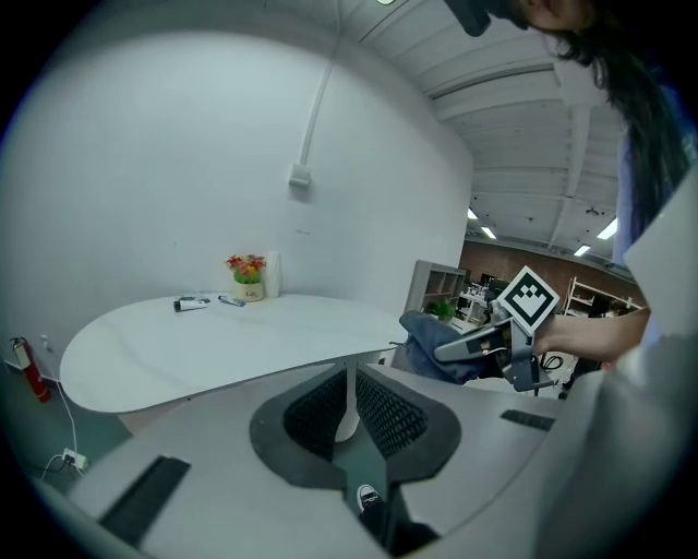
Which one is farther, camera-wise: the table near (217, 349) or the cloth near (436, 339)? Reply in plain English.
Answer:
Probably the table.
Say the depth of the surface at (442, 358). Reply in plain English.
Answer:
I'd say 0.227 m.
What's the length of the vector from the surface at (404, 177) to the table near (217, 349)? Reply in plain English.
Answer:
About 1.351 m apart.
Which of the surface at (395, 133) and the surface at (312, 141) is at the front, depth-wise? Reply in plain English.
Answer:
The closer one is the surface at (312, 141).
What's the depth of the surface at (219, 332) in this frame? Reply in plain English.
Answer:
That's 0.398 m.
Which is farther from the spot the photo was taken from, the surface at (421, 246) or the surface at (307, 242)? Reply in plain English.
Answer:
The surface at (421, 246) is deeper.
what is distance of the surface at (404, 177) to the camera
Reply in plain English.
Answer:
1.023 m from the camera.
